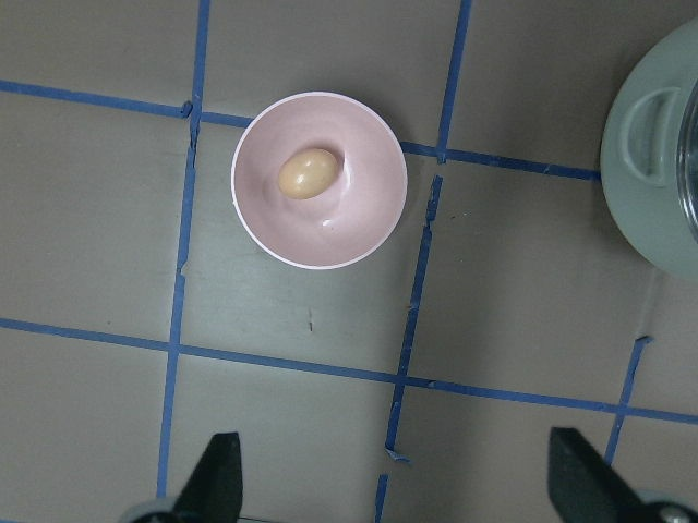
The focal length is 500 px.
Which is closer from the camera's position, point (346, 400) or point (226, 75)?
point (226, 75)

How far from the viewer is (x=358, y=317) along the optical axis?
0.523m

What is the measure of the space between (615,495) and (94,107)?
0.522 metres

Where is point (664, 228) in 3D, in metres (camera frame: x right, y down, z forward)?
(0.250, -0.026, 0.405)

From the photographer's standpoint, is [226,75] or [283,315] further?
[283,315]

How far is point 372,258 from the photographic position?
1.678 feet

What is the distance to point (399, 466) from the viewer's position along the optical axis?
0.555m

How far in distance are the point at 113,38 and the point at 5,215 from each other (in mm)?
207

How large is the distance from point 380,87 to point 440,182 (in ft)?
0.353

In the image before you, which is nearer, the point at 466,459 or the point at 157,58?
the point at 157,58

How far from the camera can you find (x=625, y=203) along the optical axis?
441 millimetres

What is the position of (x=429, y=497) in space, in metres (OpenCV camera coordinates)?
(0.084, 0.265, 0.562)

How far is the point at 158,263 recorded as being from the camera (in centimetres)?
51.2

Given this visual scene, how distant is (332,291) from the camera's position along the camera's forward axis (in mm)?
518

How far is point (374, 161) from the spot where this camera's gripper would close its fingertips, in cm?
34.0

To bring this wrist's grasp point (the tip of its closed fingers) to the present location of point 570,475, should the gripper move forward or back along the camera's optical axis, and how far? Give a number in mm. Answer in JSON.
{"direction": "back", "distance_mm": 30}

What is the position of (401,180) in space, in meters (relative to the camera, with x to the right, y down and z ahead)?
(0.041, -0.069, 0.432)

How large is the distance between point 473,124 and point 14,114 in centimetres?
44.3

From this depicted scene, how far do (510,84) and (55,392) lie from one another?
0.566m

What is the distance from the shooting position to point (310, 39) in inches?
18.58

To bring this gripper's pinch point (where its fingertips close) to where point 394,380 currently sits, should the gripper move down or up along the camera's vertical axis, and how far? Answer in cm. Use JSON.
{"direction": "down", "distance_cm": 6.9}

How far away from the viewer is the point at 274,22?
0.469 meters

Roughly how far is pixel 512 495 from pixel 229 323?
36.5cm

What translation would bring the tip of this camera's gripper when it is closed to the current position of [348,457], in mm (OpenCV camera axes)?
(-18, 157, 392)

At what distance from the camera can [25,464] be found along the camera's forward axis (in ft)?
1.824
